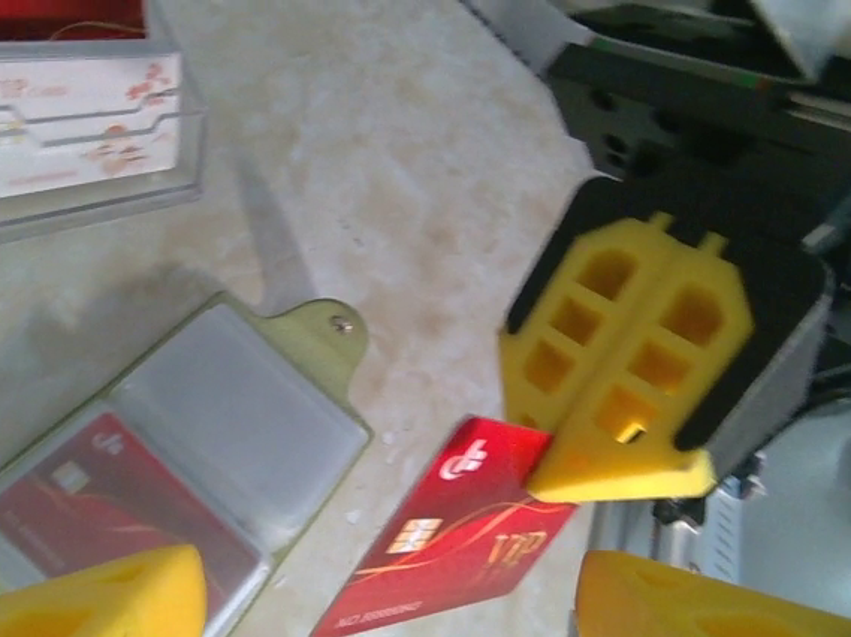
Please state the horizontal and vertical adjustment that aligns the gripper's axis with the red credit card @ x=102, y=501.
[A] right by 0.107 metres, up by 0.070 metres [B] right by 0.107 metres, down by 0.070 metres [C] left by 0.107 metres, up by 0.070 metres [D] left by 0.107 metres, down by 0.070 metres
D
